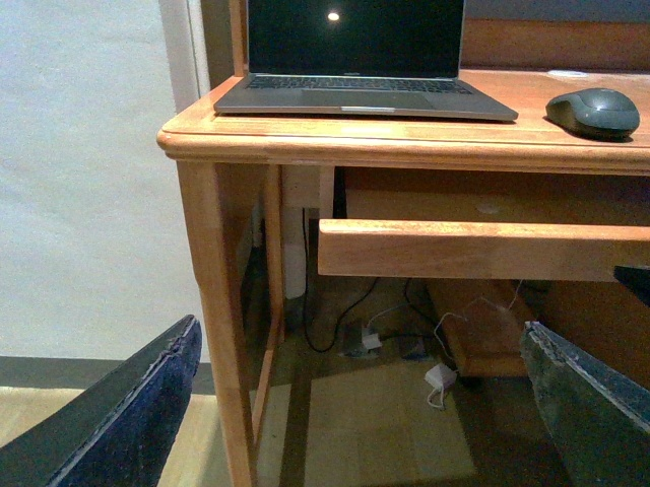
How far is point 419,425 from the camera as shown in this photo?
0.91m

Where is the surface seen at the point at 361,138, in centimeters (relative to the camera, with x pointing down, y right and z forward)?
(-9.5, 3.1, 34.6)

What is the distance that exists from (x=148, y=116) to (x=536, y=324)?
66.1 centimetres

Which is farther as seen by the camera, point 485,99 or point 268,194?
point 268,194

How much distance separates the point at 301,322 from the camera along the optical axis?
1144 mm

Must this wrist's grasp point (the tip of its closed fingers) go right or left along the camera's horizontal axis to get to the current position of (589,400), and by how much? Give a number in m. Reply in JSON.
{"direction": "right", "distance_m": 0.042}

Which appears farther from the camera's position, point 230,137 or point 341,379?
point 341,379

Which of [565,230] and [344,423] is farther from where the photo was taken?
[344,423]

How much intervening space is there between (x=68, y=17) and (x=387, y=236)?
56.8cm

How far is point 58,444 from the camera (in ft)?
0.20

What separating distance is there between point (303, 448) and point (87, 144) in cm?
71.4

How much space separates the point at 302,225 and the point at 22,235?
0.55 meters

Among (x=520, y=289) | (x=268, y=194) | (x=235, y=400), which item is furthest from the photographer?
(x=520, y=289)

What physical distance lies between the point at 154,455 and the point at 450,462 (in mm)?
917

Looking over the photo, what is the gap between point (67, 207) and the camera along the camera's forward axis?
0.70m

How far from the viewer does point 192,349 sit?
0.310 feet

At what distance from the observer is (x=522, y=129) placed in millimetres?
383

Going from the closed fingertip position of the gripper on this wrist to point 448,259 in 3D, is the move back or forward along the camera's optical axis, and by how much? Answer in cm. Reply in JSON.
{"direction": "forward", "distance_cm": 21.5}

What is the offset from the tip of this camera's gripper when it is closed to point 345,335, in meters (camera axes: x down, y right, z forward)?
(0.221, 0.051, 1.041)

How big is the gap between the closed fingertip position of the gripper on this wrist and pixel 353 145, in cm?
26.2

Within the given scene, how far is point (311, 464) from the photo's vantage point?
2.730 ft

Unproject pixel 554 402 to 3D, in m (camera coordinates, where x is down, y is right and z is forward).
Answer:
(0.033, 0.050, 0.088)

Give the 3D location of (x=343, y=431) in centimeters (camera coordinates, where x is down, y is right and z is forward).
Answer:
(40.5, 4.2, 89.5)

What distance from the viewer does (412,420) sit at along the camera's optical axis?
3.037 feet

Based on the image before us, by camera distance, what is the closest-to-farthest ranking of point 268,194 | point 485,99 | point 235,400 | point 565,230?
point 565,230 < point 485,99 < point 235,400 < point 268,194

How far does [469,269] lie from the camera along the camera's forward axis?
0.32 meters

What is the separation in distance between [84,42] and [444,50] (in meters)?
0.51
